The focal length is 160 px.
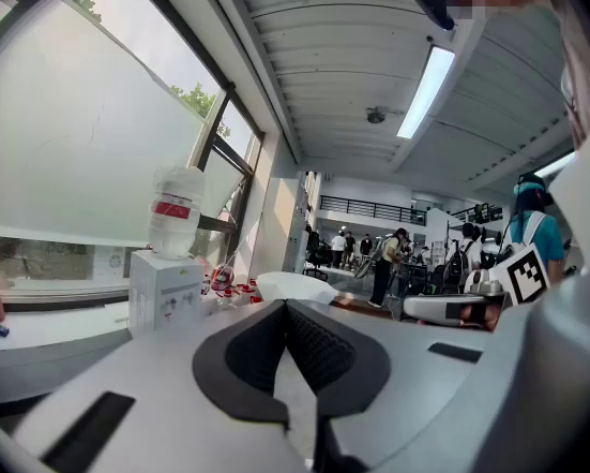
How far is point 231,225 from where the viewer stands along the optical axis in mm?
1914

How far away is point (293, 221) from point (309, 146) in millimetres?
1723

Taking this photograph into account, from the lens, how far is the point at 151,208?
60.8 cm

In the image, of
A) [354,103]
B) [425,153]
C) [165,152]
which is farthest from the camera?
[425,153]

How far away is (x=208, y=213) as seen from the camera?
164.1 cm

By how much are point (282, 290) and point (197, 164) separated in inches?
49.60

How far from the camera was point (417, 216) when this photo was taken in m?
3.99

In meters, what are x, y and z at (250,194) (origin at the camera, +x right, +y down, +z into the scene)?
(-0.599, -0.556, 2.069)

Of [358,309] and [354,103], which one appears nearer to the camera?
[354,103]

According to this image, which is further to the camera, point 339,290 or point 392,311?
point 339,290

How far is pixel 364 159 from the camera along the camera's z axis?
293.2 cm

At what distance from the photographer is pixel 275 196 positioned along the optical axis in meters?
2.00

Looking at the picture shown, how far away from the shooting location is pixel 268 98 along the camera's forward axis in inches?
60.09

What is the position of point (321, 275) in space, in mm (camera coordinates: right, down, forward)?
(665, 960, 4003)

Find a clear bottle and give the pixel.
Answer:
(174, 208)

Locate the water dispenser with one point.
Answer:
(164,291)

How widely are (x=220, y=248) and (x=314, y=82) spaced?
2.42 meters

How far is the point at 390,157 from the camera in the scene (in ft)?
8.57

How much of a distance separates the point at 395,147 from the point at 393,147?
3.6cm
